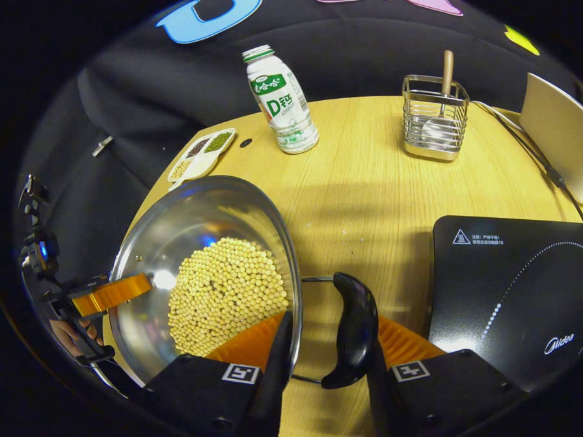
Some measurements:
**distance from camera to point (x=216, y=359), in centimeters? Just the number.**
7.6

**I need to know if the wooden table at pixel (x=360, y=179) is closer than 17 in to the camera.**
Yep

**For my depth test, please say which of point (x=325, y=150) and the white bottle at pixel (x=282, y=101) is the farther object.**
point (x=325, y=150)

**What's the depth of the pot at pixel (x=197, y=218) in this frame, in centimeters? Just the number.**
24.4

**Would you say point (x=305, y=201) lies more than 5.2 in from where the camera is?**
Yep

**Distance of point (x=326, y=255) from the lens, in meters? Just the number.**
0.205

